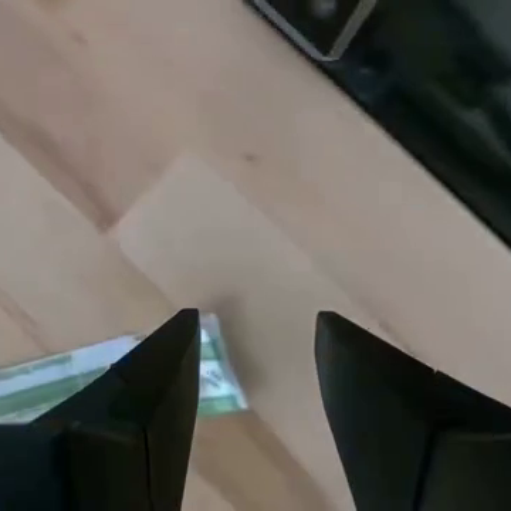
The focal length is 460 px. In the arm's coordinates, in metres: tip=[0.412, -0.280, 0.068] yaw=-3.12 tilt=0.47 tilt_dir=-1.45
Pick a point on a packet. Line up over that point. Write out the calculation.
Packet: at (50, 386)
Spot straight below the gripper: (260, 331)
Gap right in the image ≈ -0.074 m
Gap up in the image ≈ -0.018 m
Image right, in the arm's axes = (cos(yaw), sin(yaw)) = (cos(-3.12), sin(-3.12)) = (-1.000, -0.022)
Image up, in the arm's axes = (-sin(yaw), cos(yaw)) = (0.022, -1.000)
Move = gap right · image right + gap up · image up = -0.074 · (-1.000, -0.022) + (-0.018) · (0.022, -1.000) = (0.074, 0.020) m
Goal = tip + move = (0.412, -0.280) + (0.074, 0.020) = (0.486, -0.260) m
Length of the move = √(0.074² + 0.020²) = 0.077 m
Lined up to begin with (within 0.02 m)? 0.077 ≥ 0.02, so no
